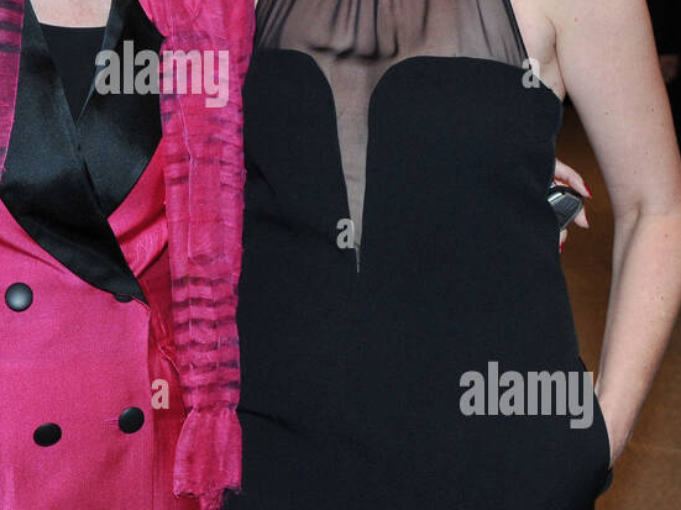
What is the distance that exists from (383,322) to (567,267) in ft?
17.1

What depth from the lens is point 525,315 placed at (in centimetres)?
180

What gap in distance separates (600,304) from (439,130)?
4638 mm

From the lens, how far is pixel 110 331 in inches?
72.0

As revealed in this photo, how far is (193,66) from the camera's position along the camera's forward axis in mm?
1867

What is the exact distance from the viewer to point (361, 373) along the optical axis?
1.79 meters

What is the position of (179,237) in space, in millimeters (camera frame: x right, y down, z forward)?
(-206, -22, 1833)

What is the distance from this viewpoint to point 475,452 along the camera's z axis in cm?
179

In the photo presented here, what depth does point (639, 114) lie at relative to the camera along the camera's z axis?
1.89 metres

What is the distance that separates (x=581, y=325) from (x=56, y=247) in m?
4.48

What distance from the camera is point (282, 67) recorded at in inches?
73.5

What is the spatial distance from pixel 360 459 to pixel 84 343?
1.22ft

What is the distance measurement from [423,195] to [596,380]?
0.49m

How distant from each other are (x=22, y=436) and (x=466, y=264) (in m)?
0.59

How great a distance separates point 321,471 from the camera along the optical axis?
5.99ft

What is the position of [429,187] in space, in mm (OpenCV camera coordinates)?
(107, -84, 1767)

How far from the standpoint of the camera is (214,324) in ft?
6.05

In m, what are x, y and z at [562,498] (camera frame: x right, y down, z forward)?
(0.27, 0.30, 1.83)
